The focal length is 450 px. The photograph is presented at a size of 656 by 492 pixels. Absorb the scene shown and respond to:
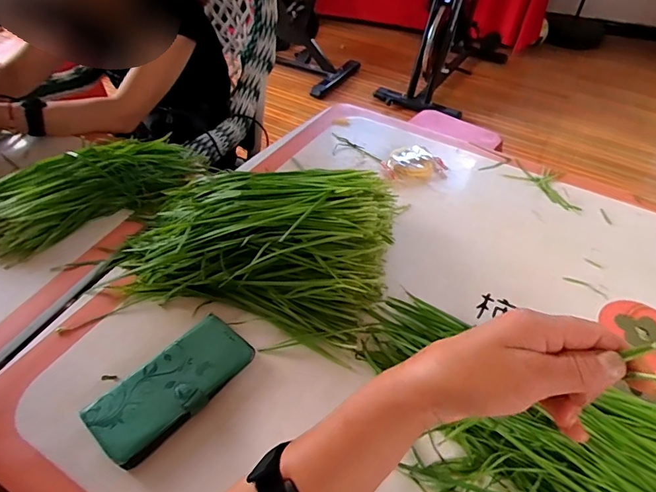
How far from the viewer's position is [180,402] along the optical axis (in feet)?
1.43

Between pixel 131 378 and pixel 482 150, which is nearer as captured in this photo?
pixel 131 378

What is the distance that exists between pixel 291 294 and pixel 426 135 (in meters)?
0.49

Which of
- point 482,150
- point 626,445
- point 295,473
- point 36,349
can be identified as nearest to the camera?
point 295,473

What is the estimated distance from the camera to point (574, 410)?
0.26m

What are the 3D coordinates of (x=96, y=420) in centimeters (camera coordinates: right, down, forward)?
(-21.7, 16.4, 41.8)

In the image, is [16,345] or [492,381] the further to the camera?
[16,345]

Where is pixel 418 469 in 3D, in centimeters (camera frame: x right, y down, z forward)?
(8.6, 21.0, 42.1)

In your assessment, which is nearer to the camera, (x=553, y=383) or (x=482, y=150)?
(x=553, y=383)

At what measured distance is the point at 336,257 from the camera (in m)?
0.51

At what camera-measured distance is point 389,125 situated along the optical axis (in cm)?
84.8

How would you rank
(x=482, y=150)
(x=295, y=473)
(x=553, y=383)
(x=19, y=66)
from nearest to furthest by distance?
(x=553, y=383) → (x=295, y=473) → (x=482, y=150) → (x=19, y=66)

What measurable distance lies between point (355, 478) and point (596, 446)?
0.26 meters

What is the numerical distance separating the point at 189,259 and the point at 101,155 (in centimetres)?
27.5

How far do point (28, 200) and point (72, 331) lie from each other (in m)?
0.21

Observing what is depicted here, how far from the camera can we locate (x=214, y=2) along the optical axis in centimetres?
112.1

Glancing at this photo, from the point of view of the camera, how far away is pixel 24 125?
0.77 metres

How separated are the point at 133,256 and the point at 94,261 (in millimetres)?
56

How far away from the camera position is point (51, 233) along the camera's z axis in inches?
23.63

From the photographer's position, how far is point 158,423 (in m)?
0.42

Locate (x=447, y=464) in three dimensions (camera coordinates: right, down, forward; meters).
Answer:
(0.114, 0.208, 0.426)

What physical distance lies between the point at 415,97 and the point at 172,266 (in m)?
2.00

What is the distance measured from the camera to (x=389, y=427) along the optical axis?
267mm
